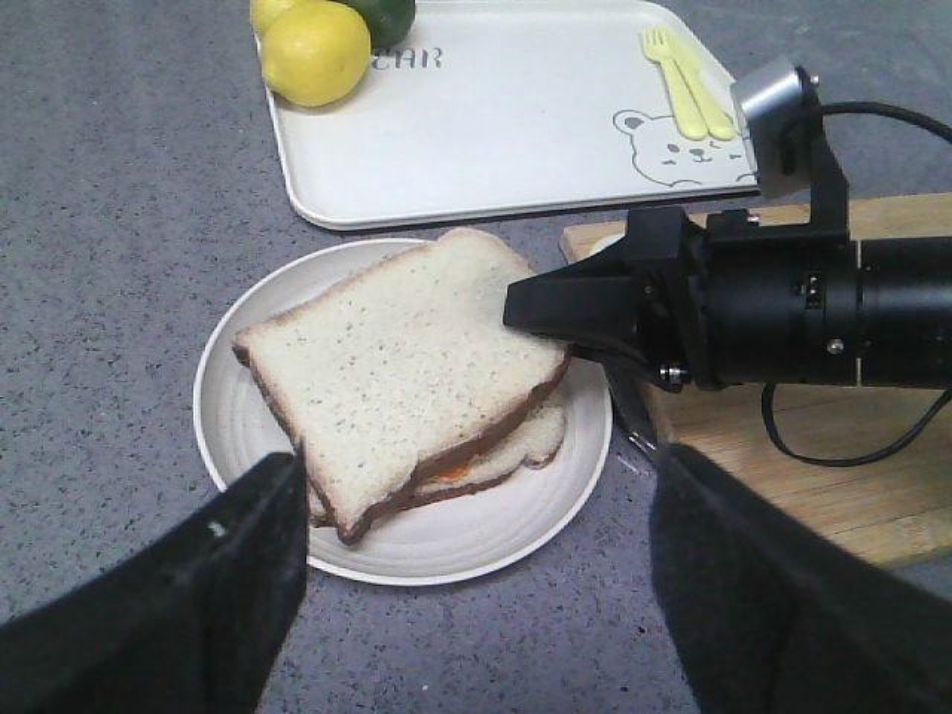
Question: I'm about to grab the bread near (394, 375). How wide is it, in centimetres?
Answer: About 10.8 cm across.

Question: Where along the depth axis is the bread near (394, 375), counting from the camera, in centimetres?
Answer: Roughly 32.3 cm.

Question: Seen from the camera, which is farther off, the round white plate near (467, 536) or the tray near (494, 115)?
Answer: That would be the tray.

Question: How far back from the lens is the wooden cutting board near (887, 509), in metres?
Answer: 0.356 m or so.

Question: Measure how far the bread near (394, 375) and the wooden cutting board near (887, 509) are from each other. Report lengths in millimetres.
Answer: Just about 247 mm.

